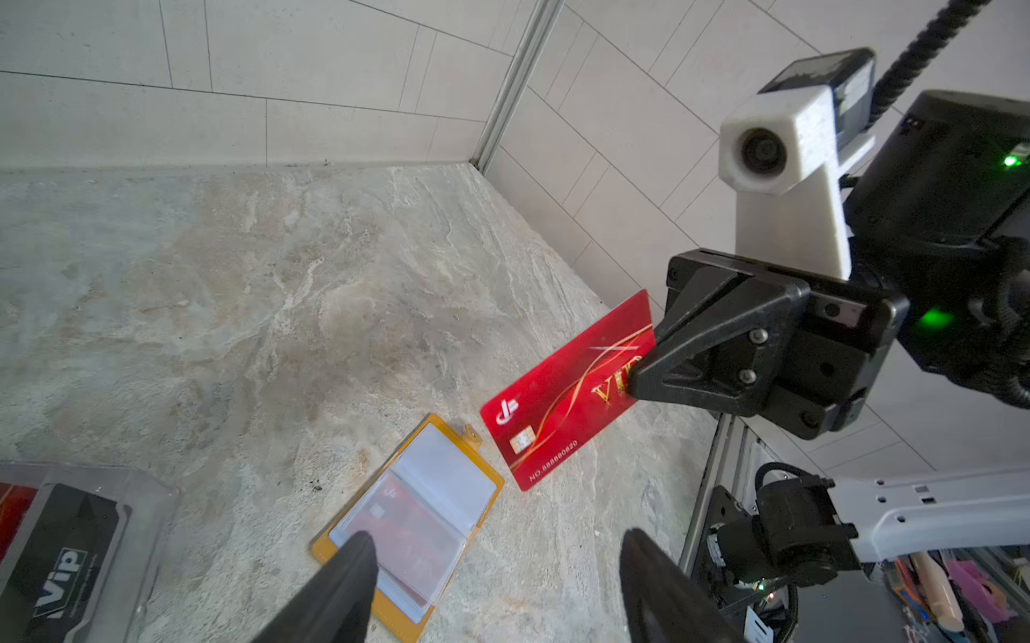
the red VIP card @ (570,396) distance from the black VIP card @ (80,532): 28.5 cm
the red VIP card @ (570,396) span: 8.6 cm
